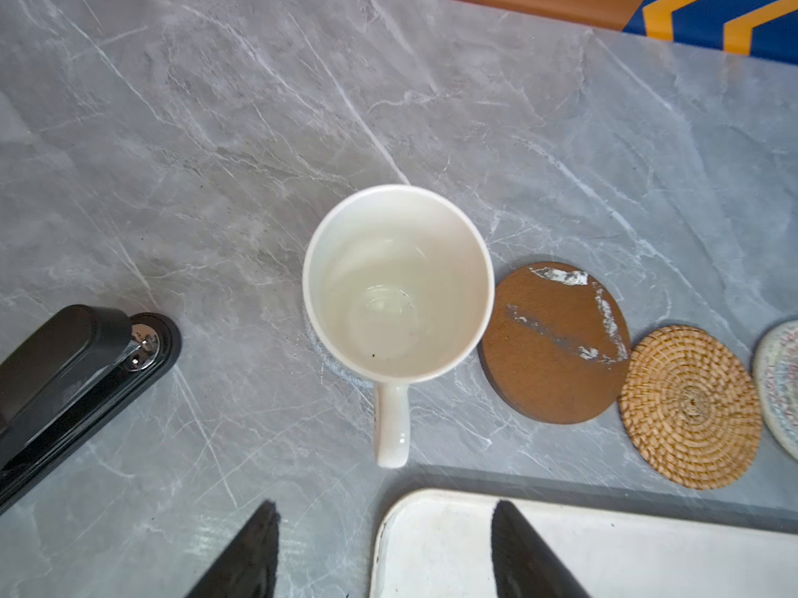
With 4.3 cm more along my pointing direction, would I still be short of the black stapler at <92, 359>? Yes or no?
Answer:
yes
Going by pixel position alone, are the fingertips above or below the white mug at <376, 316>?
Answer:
below
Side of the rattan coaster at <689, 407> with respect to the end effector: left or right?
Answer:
right
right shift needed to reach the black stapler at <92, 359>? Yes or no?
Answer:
no
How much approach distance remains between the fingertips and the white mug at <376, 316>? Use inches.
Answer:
6.7
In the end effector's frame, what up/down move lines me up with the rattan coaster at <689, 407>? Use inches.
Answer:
down: 3.3
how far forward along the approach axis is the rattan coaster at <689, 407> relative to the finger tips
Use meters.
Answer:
0.142
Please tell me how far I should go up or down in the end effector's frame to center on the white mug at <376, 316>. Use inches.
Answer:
down: 1.1
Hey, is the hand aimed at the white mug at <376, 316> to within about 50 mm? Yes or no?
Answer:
yes
